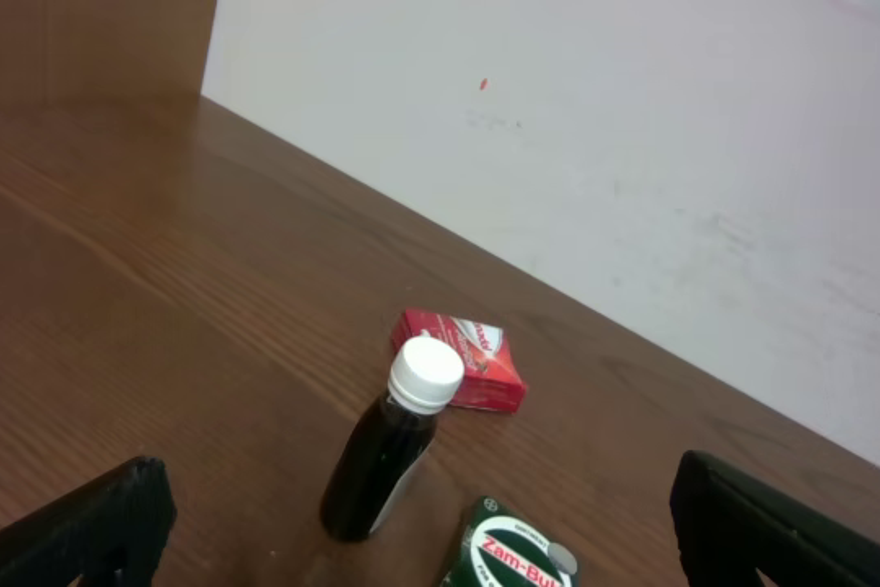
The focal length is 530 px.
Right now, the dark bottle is 5.3 inches from the gripper tips.
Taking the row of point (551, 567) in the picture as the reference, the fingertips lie above it.
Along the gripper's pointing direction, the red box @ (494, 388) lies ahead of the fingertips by 9.4 inches.
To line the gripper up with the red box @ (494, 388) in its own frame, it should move 2.4 inches right and 6.0 inches down.
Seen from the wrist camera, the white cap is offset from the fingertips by 0.3 inches right.
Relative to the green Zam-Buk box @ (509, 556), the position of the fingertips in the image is higher.
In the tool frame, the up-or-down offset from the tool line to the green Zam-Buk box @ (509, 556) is 6.3 inches down.
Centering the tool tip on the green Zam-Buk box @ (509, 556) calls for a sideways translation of 2.0 inches right.
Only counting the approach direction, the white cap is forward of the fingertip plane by 4.3 inches.
